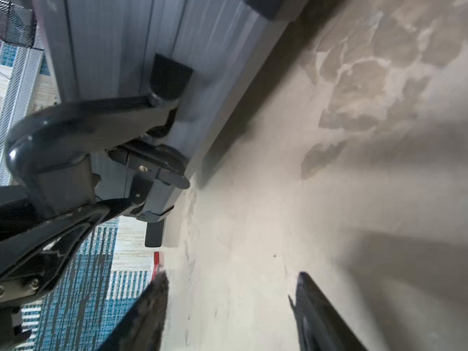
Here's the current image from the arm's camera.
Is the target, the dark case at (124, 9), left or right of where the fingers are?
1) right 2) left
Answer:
2)
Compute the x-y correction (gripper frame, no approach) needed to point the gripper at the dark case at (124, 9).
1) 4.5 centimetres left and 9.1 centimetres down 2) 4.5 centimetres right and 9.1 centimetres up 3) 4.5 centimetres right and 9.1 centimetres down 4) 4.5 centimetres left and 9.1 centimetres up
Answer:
4)
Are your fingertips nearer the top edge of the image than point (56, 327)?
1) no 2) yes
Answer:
2)
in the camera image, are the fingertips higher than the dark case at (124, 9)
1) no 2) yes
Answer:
1)
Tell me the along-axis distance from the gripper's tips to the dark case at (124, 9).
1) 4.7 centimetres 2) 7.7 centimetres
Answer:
1)
